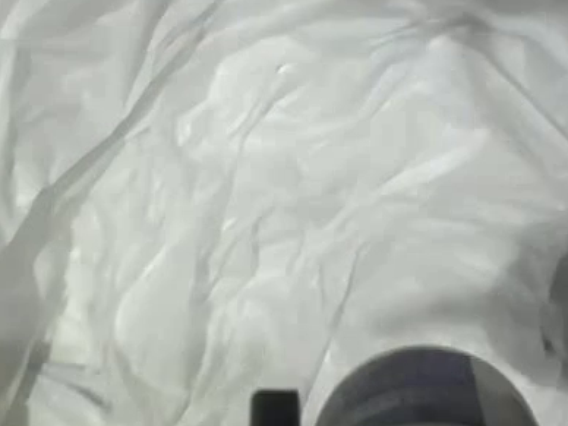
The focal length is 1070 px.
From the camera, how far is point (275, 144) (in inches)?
13.47

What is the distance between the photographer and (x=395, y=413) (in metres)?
0.166

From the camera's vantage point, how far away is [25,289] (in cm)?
32.6

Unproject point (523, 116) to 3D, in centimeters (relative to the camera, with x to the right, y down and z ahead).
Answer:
(7.2, -2.9, 33.3)

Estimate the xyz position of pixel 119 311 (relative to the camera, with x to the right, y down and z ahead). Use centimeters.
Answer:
(-5.5, 3.2, 35.1)

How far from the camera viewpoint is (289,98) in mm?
340

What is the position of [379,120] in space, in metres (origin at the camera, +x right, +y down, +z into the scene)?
(0.029, -0.028, 0.340)

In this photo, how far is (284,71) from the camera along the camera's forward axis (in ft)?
1.109

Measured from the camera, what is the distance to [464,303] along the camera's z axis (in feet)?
1.125

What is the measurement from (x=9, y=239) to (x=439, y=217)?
0.134 meters

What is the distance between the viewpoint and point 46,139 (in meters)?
0.314

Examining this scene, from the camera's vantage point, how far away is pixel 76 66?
0.313 m

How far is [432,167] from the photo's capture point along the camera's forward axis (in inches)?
13.45

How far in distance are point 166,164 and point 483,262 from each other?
0.105 meters

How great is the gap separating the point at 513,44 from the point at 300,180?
7.6cm

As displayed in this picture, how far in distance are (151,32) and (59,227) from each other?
65 mm
